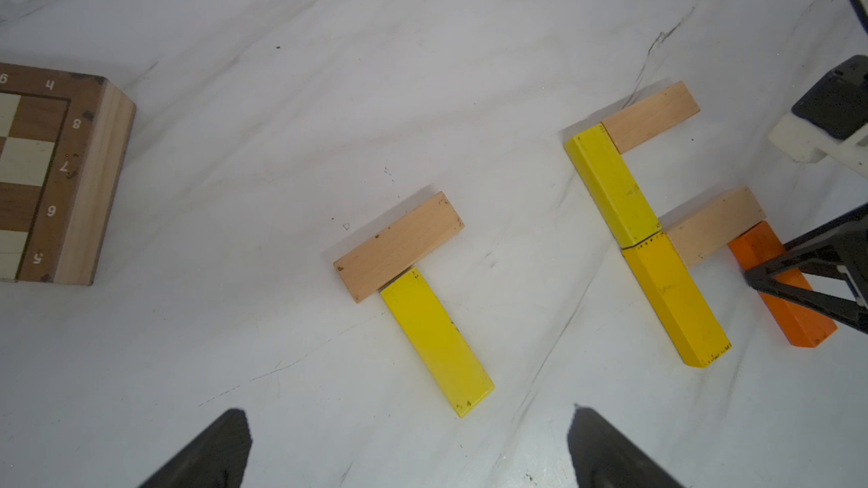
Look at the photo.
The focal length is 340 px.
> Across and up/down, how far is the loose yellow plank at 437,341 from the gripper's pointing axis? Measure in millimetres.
17 mm right; 65 mm down
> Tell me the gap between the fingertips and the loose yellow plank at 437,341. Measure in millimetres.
123 mm
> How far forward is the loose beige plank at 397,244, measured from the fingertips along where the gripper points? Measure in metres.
0.138 m
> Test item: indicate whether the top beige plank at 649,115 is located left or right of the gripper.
right
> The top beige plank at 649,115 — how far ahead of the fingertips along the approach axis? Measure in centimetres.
22.3 cm
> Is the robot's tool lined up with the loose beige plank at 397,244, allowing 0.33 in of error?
nope
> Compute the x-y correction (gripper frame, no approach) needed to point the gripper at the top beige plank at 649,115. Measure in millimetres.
193 mm right; 48 mm up
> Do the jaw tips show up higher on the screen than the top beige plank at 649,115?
nope
